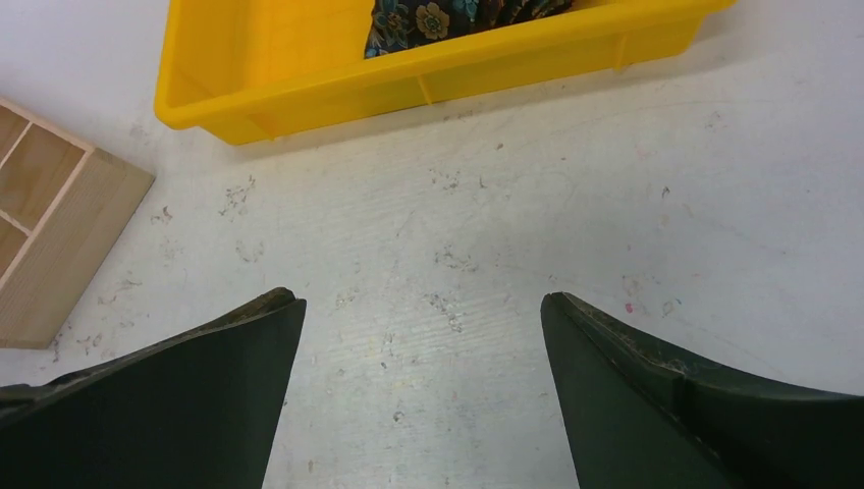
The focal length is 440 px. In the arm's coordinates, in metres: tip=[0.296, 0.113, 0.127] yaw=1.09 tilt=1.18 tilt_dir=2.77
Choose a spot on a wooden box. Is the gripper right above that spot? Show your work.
Wooden box: pixel (73, 191)
Going straight down, the gripper lands at: (476, 334)
Offset right in the picture: about -0.283 m
Offset up in the picture: about 0.104 m
Picture right, in the arm's axes = (cos(yaw), sin(yaw)) = (cos(1.09), sin(1.09)) = (0.462, 0.887)
Picture up, in the arm's axes = (-sin(yaw), cos(yaw)) = (-0.887, 0.462)
Move = offset right * picture right + offset up * picture up = -0.283 * (0.462, 0.887) + 0.104 * (-0.887, 0.462) = (-0.223, -0.203) m
New position = tip + move = (0.296, 0.113) + (-0.223, -0.203) = (0.073, -0.090) m
Length of the move = sqrt((-0.223)^2 + (-0.203)^2) = 0.302 m
Lined up (within 0.02 m)? 0.302 >= 0.02, so no
